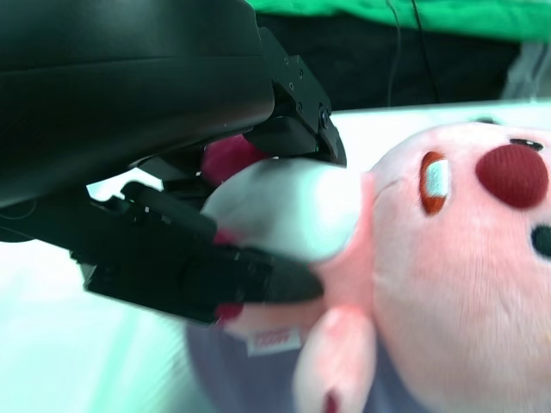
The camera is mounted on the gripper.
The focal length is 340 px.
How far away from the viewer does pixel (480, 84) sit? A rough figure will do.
0.79 meters

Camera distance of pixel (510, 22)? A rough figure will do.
0.71 meters

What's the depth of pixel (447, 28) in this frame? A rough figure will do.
0.70 meters

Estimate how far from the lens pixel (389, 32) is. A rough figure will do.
0.70 meters

